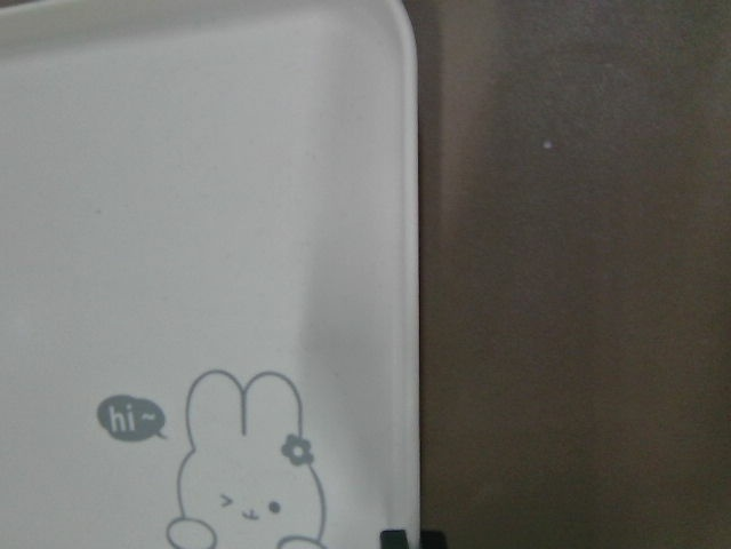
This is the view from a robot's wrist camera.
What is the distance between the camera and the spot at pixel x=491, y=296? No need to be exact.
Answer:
Roughly 0.16 m
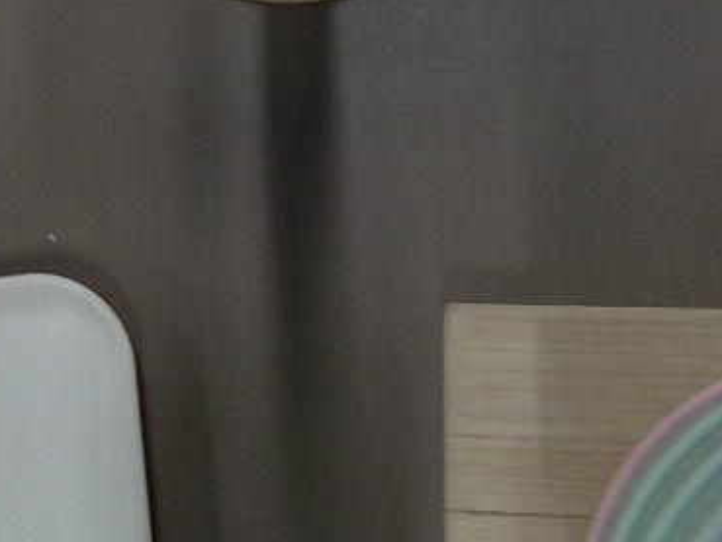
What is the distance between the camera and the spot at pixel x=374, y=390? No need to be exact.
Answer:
Roughly 0.31 m
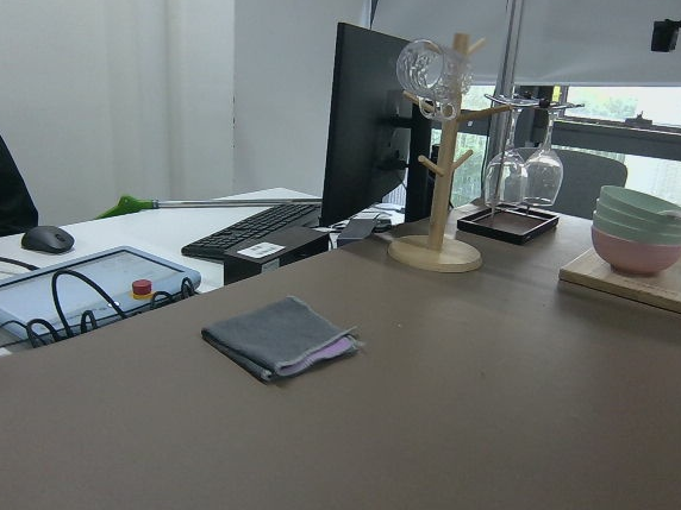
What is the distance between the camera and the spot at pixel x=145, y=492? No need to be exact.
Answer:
Roughly 0.37 m
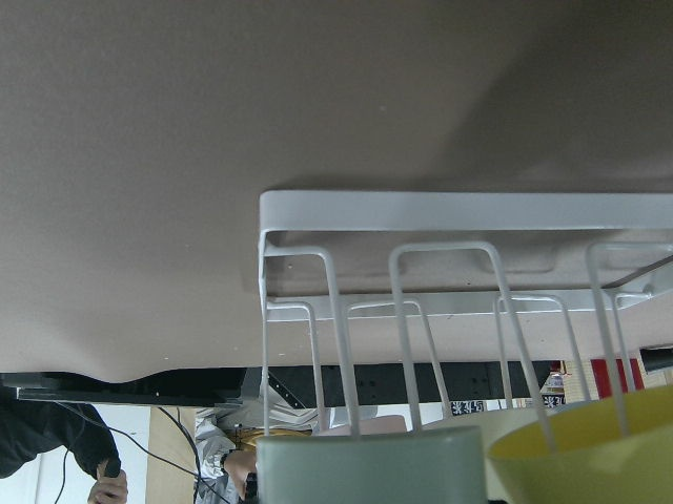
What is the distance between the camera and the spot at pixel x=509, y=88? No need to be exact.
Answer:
Roughly 0.12 m
